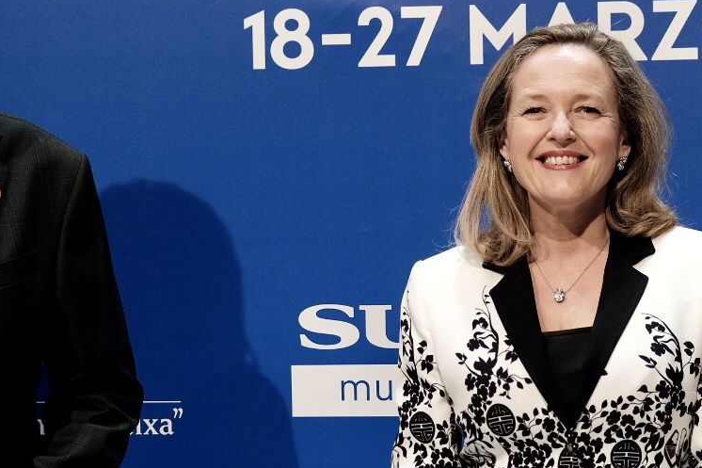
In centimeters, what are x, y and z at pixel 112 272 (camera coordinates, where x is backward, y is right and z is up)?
(-246, -38, -6)

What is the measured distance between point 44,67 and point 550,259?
1.25 meters

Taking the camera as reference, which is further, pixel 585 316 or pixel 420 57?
pixel 420 57

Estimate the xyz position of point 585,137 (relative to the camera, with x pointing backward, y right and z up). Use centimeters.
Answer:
(-226, 35, 15)

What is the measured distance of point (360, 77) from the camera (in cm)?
298

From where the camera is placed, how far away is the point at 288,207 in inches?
118

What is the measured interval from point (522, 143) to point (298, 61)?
2.73 feet

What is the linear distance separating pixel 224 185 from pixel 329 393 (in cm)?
46

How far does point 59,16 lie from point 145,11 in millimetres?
175

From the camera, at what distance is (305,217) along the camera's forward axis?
2.99 meters

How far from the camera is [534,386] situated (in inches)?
85.9

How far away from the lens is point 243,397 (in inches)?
119

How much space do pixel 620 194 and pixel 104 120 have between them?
3.87 feet

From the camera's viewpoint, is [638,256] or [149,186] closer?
[638,256]

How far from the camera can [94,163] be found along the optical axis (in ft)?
10.0

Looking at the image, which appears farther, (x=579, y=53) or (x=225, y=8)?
(x=225, y=8)

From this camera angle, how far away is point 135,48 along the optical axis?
3.06 m

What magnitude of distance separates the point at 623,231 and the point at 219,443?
1.07 m

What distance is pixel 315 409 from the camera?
298 cm

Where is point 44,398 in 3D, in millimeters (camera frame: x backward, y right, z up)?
(-3107, -621, -336)

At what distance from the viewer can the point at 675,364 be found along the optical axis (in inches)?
85.0
